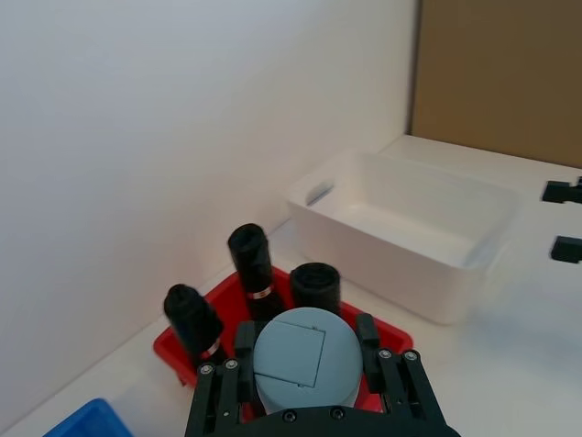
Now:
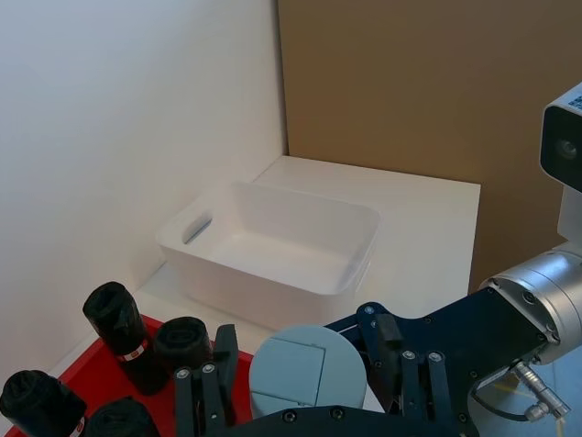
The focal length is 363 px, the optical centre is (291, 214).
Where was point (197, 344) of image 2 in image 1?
[331, 288]
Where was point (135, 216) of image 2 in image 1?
[265, 173]
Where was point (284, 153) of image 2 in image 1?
[406, 132]
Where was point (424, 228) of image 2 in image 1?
[570, 223]
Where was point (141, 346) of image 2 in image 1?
[269, 288]
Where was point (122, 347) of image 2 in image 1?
[252, 286]
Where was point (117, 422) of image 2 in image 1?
hidden
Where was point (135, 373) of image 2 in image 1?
[257, 313]
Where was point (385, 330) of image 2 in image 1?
on the gripper
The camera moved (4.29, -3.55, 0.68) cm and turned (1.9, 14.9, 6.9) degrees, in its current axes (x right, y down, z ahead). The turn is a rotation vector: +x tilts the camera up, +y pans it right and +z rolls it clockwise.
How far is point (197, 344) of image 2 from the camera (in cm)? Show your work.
Match in image 1: (331, 288)
Lens distortion: small
With the camera's turn undone = (331, 288) rotated by (-1.9, -14.9, -6.9) degrees = (246, 301)
Parallax in x = 246 - 197 = 49 px
Pixels from centre = 246 - 291 = -45 px
Depth = (focal length · move right - pixels from centre · move ahead) / parallax = (363 · 4.29 - (-45) · 0.68) / 49 = (1557.27 - (-30.6)) / 49 = 1587.87 / 49 = 32.4 cm
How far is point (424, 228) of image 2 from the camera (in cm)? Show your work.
Match in image 1: (570, 223)
Lens distortion: small
With the camera's turn undone = (570, 223) rotated by (-1.9, -14.9, -6.9) degrees = (442, 209)
Parallax in y = 209 - 228 = -19 px
Pixels from centre = 209 - 214 = -5 px
Depth = (focal length · move down - pixels from centre · move ahead) / parallax = (363 · (-3.55) - (-5) · 0.68) / (-19) = (-1288.65 - (-3.4)) / (-19) = -1285.25 / (-19) = 67.6 cm
